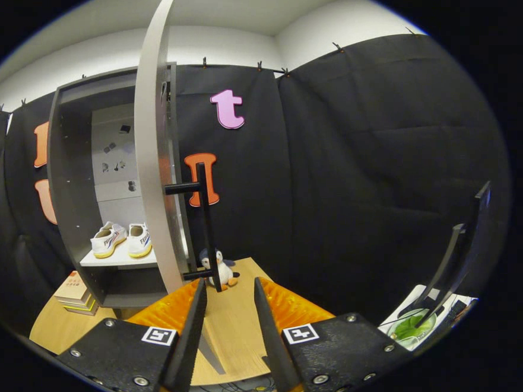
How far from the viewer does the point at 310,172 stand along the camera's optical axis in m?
1.13

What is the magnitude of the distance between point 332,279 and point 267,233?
1.704ft

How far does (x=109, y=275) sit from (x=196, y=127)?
925 millimetres

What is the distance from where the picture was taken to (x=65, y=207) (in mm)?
339

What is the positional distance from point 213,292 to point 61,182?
0.72m

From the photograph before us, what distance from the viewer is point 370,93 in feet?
2.19

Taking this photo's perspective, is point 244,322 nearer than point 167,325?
No

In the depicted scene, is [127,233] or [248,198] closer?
[127,233]

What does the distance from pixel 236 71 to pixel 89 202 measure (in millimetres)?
1210

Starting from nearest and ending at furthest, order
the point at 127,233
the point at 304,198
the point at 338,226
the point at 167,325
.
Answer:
the point at 167,325 < the point at 127,233 < the point at 338,226 < the point at 304,198

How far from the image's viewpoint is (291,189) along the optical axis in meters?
1.22

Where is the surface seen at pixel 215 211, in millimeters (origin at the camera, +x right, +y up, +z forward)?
(-248, -97, 1040)

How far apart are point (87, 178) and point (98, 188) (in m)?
0.08

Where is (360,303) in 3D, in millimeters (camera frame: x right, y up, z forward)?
(568, -643, 789)

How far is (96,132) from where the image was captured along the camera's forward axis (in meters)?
0.54

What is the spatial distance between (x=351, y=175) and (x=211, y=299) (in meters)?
0.89

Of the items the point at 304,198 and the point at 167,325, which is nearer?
the point at 167,325

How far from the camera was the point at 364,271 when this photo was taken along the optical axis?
0.81 meters

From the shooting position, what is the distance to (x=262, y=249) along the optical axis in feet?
3.87

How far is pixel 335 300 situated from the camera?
3.125ft

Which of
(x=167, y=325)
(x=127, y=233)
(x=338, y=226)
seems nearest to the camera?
(x=167, y=325)

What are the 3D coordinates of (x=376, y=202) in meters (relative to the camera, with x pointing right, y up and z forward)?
(0.526, -0.033, 0.776)

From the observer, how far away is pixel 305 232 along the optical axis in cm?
119.8
